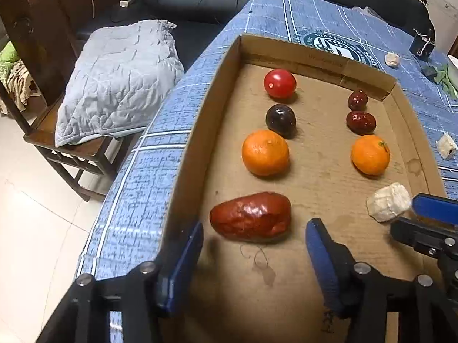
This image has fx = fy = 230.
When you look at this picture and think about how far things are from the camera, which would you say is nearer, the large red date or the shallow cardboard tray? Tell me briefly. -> I'd say the large red date.
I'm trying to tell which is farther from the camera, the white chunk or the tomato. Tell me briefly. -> I'd go with the tomato.
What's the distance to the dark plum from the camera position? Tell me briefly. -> About 6.9 in from the camera.
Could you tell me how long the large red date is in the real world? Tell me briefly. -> Estimated 1.8 in.
